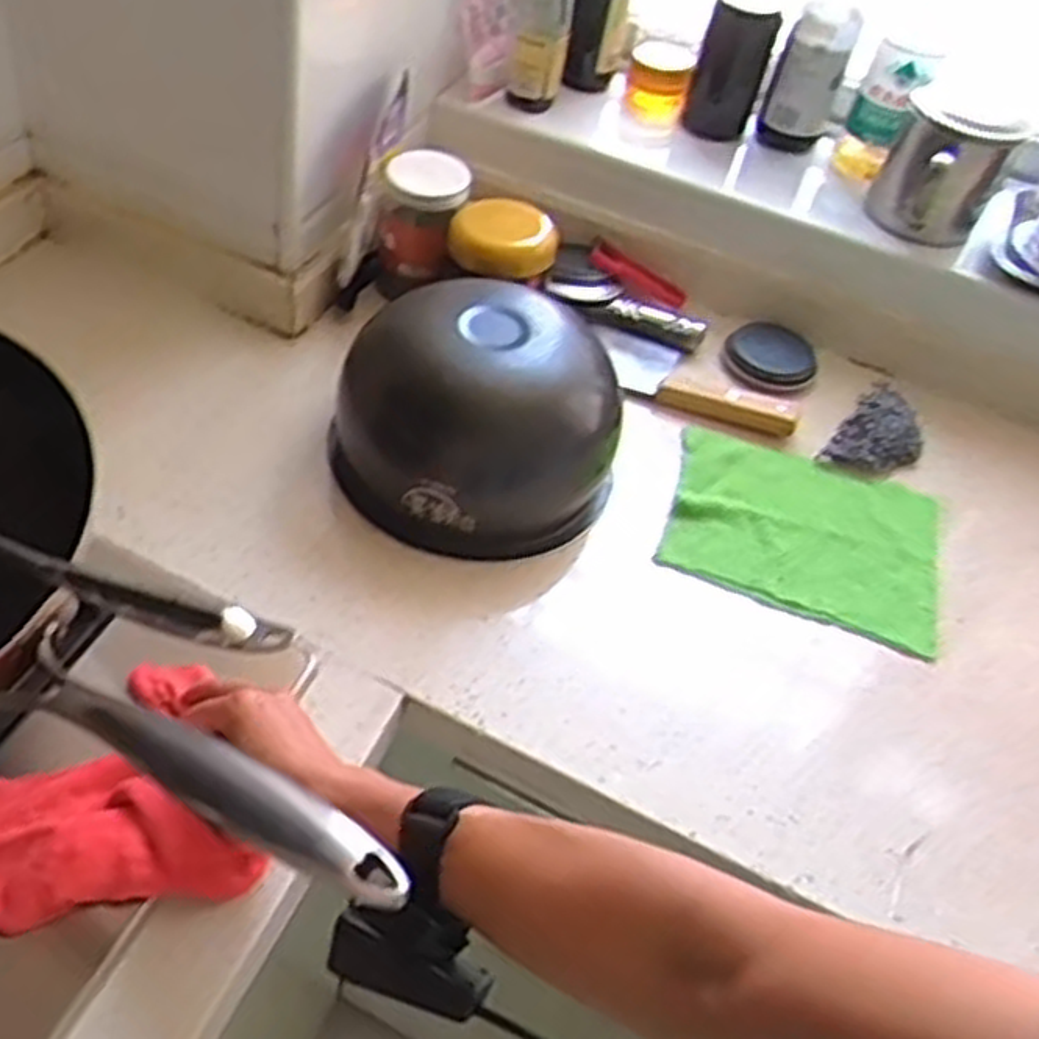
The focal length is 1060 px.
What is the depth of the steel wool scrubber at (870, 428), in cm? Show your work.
Edges: (889, 382), (829, 463)
True size: about 8.5 cm
Size in pixels = sqrt((889 - 829)^2 + (463 - 382)^2) = 101 px
Distance = focal length * true size / size in pixels = 1060 * 8.5 / 101 = 89.2 cm
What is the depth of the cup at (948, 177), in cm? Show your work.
Edges: (978, 92), (909, 242)
True size: about 14.6 cm
Size in pixels = sqrt((978 - 909)^2 + (242 - 92)^2) = 165 px
Distance = focal length * true size / size in pixels = 1060 * 14.6 / 165 = 93.8 cm
